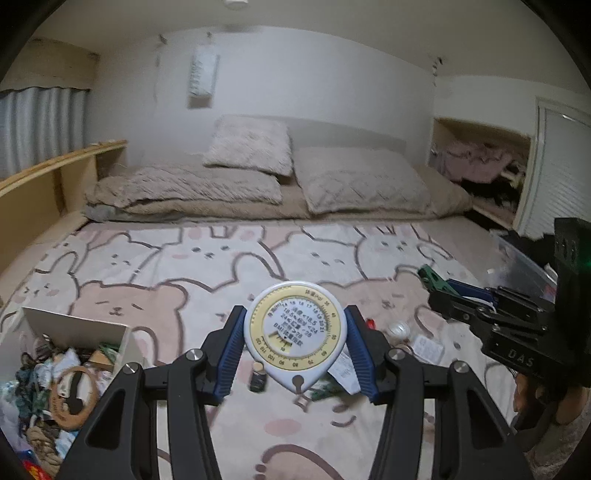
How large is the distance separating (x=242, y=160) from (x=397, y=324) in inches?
32.80

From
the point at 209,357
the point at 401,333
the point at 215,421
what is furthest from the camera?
the point at 401,333

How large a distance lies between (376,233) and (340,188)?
246 mm

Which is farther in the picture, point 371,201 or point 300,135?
point 300,135

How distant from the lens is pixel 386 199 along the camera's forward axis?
939 millimetres

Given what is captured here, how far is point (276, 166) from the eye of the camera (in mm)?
927

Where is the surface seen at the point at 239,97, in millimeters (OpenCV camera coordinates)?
(-279, -808, 951)

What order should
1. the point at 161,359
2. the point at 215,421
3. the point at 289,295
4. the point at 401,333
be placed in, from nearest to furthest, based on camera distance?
the point at 289,295 → the point at 215,421 → the point at 161,359 → the point at 401,333

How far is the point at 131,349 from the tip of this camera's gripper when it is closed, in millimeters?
235

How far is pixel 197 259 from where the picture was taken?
572 millimetres

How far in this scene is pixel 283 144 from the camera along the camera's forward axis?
3.125 feet

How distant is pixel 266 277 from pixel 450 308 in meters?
0.432

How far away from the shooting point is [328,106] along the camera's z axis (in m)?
1.061

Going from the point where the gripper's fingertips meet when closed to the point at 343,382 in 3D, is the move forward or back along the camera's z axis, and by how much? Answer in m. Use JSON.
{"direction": "forward", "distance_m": 0.138}

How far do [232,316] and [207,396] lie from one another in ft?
0.150

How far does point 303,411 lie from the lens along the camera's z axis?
0.856 ft

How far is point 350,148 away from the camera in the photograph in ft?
3.515

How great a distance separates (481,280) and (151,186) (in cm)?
120.8

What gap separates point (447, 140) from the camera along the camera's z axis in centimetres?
123.0

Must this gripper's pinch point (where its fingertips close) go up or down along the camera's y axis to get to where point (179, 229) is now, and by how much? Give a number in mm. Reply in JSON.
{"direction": "up", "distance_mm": 115}

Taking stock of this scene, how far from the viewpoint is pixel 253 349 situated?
10.0 cm

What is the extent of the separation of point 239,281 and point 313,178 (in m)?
0.617

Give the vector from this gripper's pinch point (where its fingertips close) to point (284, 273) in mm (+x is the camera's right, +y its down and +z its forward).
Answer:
(-20, 14, 423)

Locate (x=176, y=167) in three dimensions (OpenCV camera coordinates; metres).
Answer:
(-0.473, -0.347, 0.785)

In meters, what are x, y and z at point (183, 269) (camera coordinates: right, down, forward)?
(-0.278, 0.041, 0.528)

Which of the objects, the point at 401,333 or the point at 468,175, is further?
the point at 468,175

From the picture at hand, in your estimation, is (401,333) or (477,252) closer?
(401,333)
